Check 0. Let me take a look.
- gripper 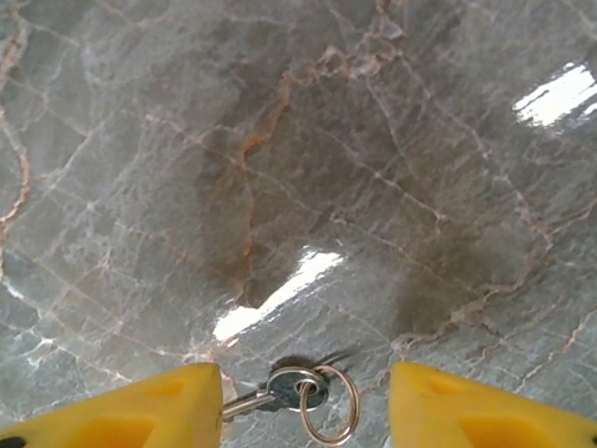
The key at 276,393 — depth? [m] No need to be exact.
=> Estimated at 0.11 meters.
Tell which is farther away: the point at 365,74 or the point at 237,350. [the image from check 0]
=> That would be the point at 237,350.
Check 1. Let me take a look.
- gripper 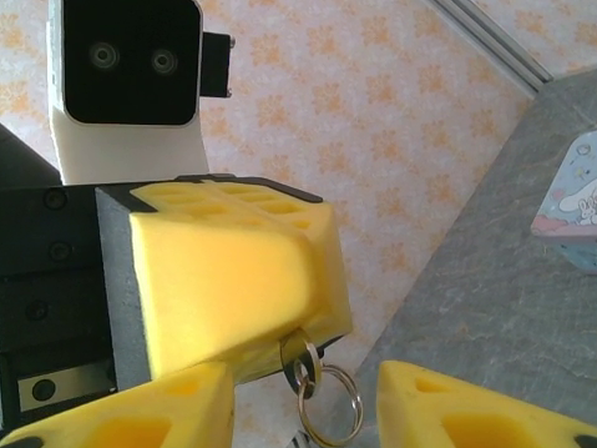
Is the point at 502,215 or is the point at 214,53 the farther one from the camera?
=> The farther one is the point at 502,215.
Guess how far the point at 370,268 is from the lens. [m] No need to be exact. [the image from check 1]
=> Looks like 0.82 meters.
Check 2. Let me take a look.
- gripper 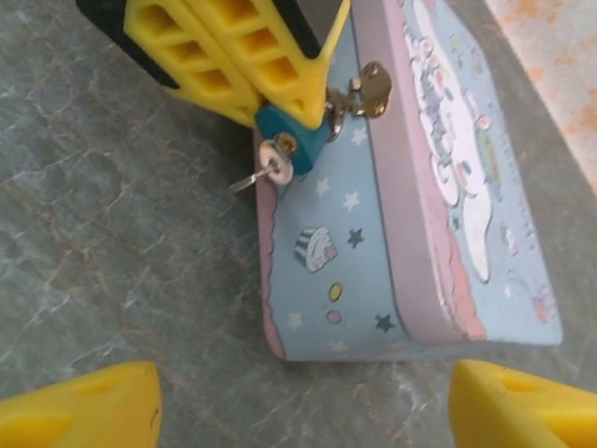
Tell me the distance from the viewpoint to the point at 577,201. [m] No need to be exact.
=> The point at 577,201 sits about 0.47 meters away.
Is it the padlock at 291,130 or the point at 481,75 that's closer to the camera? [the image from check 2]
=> The padlock at 291,130, I think.
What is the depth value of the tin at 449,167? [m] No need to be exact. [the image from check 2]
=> Roughly 0.18 meters from the viewpoint.
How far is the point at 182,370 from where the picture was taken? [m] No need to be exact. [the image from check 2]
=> Maybe 0.20 meters.
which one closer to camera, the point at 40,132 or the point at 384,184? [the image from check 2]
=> The point at 384,184 is in front.
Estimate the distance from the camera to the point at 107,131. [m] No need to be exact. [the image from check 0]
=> Approximately 0.09 meters.
